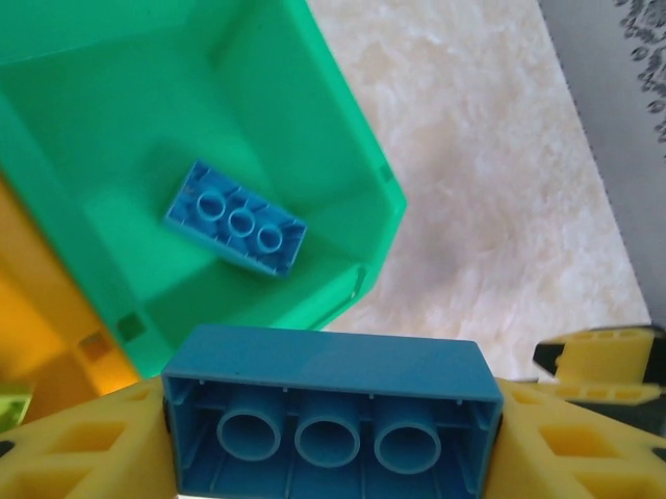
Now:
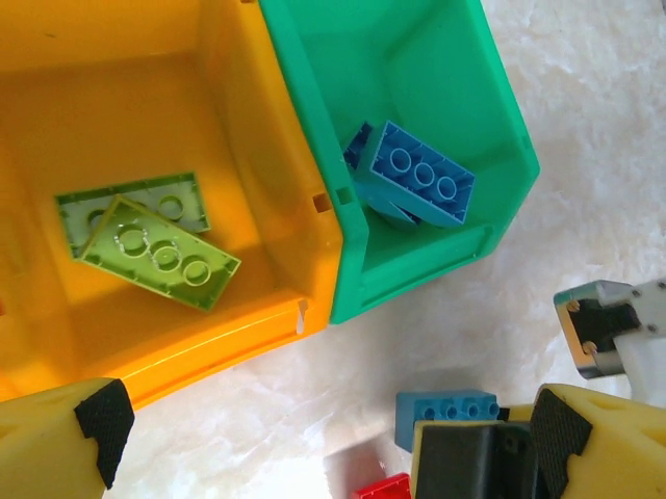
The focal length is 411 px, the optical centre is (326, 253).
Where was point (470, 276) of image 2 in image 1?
[357, 303]
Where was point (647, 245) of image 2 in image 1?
[533, 217]
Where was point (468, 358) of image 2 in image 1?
hidden
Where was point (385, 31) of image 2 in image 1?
[200, 27]
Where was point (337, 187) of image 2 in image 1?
[118, 318]
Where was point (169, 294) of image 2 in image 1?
out of view
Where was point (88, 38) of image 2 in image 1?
out of view
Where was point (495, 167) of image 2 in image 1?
[356, 200]
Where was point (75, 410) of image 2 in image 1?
on the gripper
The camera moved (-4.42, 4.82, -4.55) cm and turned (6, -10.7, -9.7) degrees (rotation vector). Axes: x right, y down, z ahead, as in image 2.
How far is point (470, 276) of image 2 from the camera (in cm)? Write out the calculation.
Same point in image 1: (357, 303)
Lens distortion: small
Corrected for the turn = (357, 303) rotated by (-6, 10.7, 9.7) degrees = (424, 361)
Parallax in y = 361 - 276 = 85 px
Pixels from centre = 361 - 253 = 108 px
Depth = (focal length * move down - pixels from centre * move ahead) / parallax = (411 * 4.82 - 108 * (-4.55)) / 85 = (1981.02 - (-491.4)) / 85 = 2472.42 / 85 = 29.1 cm
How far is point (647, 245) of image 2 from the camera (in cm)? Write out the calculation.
Same point in image 1: (533, 217)
Lens distortion: small
Corrected for the turn = (533, 217) rotated by (-6, 10.7, 9.7) degrees = (640, 305)
Parallax in y = 305 - 245 = 60 px
Pixels from centre = 305 - 253 = 52 px
Depth = (focal length * move down - pixels from centre * move ahead) / parallax = (411 * 4.82 - 52 * (-4.55)) / 60 = (1981.02 - (-236.6)) / 60 = 2217.62 / 60 = 37.0 cm
